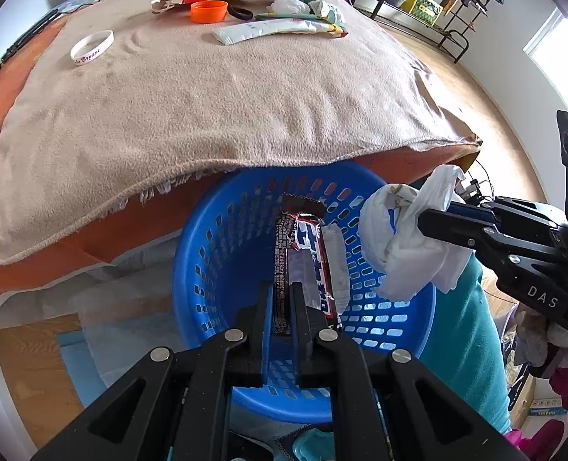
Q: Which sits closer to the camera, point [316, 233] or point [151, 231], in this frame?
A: That would be point [316, 233].
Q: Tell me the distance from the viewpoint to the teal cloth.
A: I'd estimate 240 millimetres.
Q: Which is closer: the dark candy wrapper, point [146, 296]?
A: Pretty sure it's the dark candy wrapper.
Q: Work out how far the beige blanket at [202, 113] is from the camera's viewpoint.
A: 143 millimetres or so.
